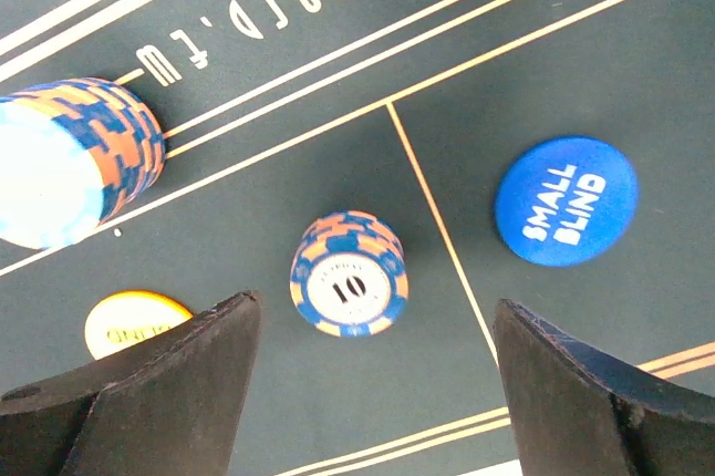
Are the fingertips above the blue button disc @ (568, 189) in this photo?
no
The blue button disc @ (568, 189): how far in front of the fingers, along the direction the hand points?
about 0.041 m
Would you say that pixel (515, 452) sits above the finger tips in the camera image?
no
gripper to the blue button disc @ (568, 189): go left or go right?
right
